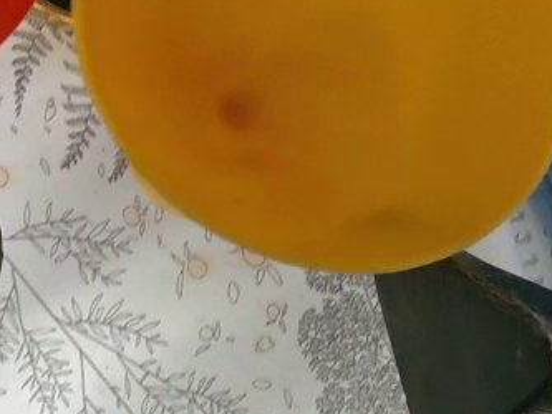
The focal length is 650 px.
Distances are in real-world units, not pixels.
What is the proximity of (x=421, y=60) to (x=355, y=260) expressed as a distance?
0.159ft

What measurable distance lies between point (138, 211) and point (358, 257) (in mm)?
160

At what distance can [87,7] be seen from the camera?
0.10 metres

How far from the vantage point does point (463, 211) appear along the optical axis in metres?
0.12

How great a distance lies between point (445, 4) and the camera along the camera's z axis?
13.0cm

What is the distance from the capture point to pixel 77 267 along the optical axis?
25.4cm

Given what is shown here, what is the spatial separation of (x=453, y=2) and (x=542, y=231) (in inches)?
7.10

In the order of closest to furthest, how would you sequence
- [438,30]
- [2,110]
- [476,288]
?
[476,288], [438,30], [2,110]

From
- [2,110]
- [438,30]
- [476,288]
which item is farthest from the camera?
[2,110]

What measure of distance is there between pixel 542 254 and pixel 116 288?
176mm

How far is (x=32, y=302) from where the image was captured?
251mm

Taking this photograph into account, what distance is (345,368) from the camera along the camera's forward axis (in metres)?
0.28

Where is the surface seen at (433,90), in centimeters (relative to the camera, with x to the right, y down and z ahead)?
(3.2, -2.4, 13.5)

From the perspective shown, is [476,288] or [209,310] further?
[209,310]

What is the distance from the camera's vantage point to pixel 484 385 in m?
0.10

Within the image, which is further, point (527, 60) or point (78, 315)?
point (78, 315)

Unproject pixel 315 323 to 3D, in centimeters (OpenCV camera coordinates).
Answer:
(1.5, 4.7, 27.5)

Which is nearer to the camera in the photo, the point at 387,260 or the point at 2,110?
the point at 387,260

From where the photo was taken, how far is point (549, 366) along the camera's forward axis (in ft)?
0.28

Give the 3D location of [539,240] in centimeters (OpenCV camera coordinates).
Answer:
(10.8, 1.3, 28.6)

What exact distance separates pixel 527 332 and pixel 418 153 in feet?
0.18

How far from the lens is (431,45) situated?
0.440 ft

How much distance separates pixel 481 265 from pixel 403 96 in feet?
0.14
